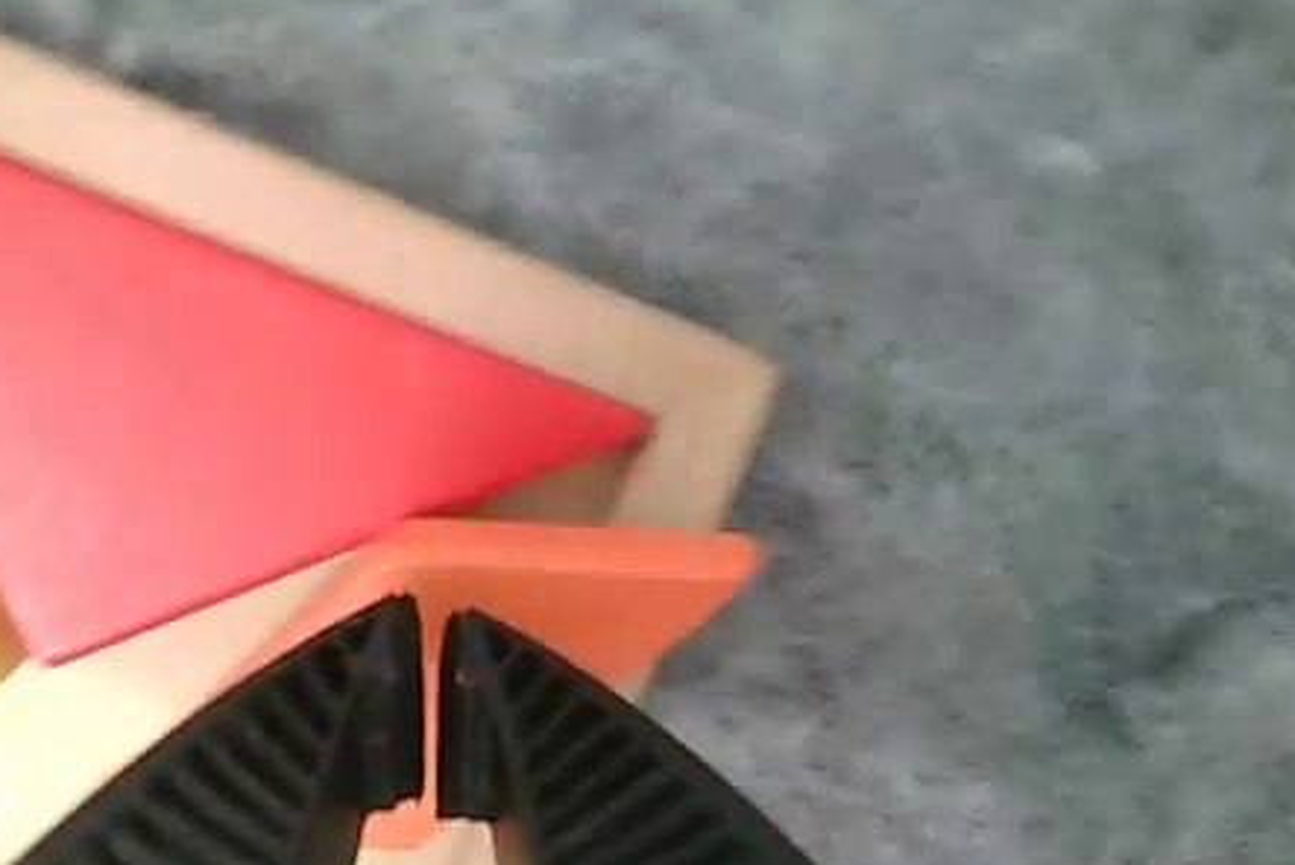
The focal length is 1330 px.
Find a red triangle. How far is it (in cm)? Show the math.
Location: (156, 420)
Edges: (21, 634), (182, 234)
Apparent size = √((182 − 21)² + (634 − 234)²) = 431 px
Actual size ≈ 4.5 cm
Distance from the camera = focal length × actual size / apparent size = 1330 × 4.5 / 431 = 13.9 cm
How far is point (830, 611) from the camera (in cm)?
14.7
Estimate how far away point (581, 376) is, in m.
0.13
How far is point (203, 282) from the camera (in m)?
0.13
